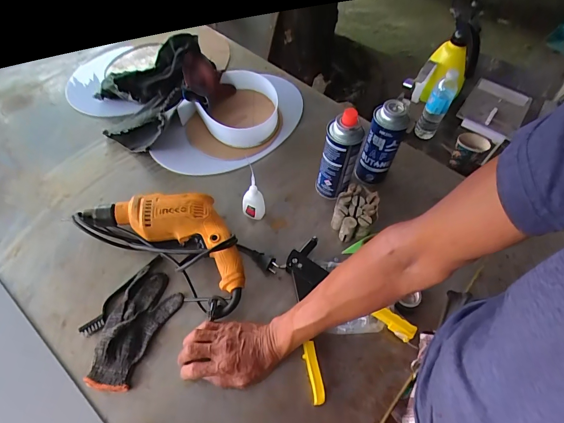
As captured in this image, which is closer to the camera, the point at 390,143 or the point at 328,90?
the point at 390,143

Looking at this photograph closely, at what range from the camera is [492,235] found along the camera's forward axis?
11.68 inches

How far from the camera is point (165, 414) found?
483 millimetres

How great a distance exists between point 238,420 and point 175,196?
1.218 ft

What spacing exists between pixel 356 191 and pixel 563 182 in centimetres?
42.1

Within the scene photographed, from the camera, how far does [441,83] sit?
0.897 meters

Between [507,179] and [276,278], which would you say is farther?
[276,278]

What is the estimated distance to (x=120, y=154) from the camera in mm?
746

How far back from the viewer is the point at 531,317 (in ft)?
0.885

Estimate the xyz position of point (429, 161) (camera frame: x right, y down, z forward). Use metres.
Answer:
(0.327, -0.110, 0.766)

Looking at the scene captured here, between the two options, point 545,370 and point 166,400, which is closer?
point 545,370

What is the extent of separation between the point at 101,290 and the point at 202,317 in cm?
17.9

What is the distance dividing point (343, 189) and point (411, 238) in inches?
13.48

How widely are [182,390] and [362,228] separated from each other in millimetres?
393

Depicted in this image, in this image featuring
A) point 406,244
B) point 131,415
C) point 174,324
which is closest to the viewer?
point 406,244

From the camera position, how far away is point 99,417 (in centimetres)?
48.0

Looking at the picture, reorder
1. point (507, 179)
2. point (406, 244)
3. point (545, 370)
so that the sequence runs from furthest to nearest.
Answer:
point (406, 244)
point (507, 179)
point (545, 370)

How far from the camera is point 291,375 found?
1.726 feet

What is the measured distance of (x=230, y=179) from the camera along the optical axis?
0.731 m

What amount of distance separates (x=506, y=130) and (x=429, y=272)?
76.9 centimetres

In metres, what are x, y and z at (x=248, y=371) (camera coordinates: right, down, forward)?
(-0.047, 0.228, 0.492)

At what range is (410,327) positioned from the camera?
54.4 centimetres

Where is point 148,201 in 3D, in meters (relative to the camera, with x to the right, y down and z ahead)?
(-0.235, -0.018, 0.610)
